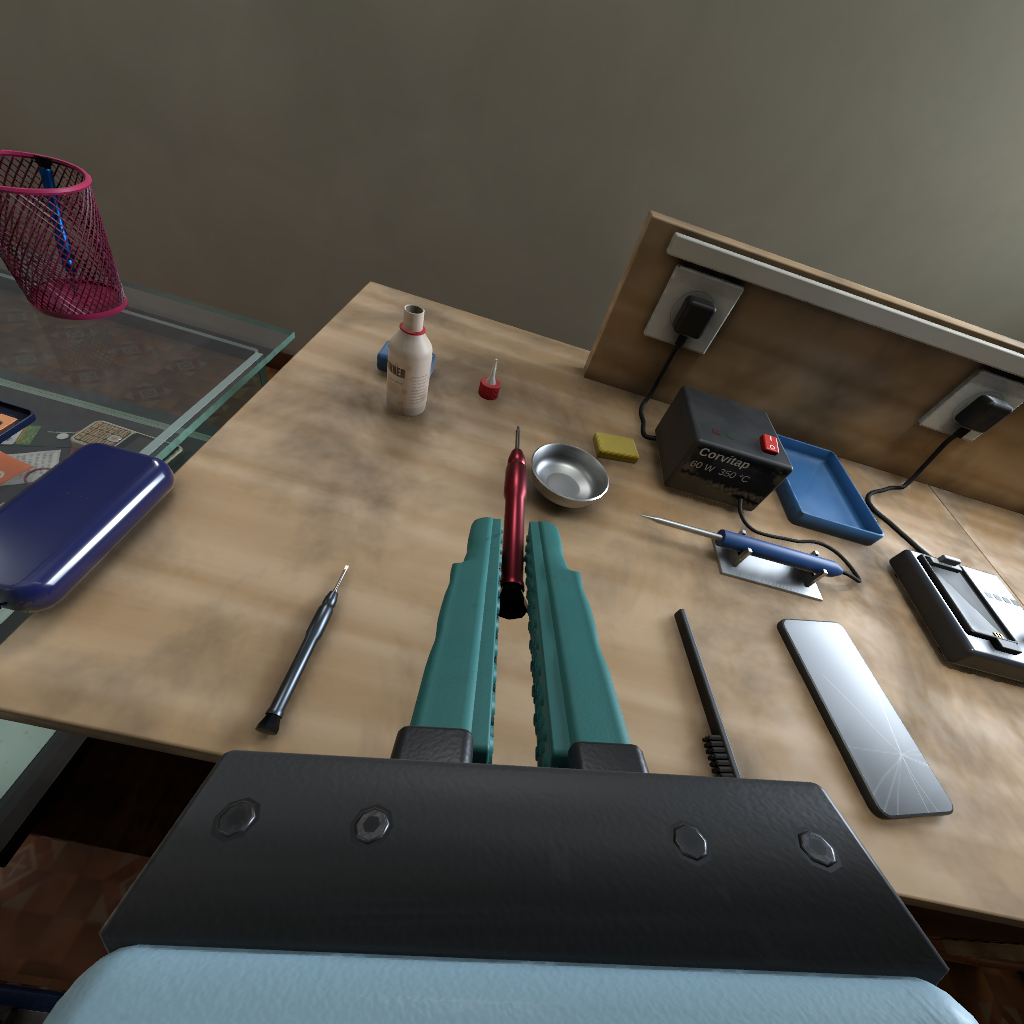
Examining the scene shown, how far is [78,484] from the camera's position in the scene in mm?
285

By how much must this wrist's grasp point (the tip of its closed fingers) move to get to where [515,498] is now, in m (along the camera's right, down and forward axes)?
(0.001, -0.016, 0.016)

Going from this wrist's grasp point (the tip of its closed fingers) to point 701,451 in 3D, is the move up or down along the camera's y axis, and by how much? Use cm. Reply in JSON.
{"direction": "up", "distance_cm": 7.2}

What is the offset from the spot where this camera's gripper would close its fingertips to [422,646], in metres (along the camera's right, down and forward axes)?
(-0.063, 0.082, 0.131)

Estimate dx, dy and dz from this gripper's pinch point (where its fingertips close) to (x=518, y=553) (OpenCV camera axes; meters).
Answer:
(0.002, 0.005, -0.006)

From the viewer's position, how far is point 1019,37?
1.02 m

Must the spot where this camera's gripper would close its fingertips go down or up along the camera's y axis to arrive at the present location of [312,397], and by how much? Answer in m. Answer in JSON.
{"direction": "up", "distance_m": 0.127}

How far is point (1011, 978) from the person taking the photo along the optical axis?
1.10m

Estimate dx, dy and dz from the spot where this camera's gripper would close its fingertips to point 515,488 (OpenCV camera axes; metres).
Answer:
(0.001, -0.021, 0.019)

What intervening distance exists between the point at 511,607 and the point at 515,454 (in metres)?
0.09

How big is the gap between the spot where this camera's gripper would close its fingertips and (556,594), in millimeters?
54

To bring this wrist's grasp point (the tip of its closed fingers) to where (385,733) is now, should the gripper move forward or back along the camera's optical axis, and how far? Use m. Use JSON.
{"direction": "forward", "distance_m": 0.090}

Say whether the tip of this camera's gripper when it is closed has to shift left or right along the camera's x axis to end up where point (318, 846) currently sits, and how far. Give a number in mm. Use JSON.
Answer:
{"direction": "left", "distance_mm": 22}

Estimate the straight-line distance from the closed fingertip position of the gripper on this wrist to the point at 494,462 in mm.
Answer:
282

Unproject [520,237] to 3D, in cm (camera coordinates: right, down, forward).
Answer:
(2.8, -92.0, 144.7)

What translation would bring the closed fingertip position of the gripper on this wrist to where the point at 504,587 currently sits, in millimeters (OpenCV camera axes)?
(-3, 16, -17)

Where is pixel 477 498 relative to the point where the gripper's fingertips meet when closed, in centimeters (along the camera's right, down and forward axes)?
(-3.3, -2.3, 23.6)

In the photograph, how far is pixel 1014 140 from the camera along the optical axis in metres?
1.14
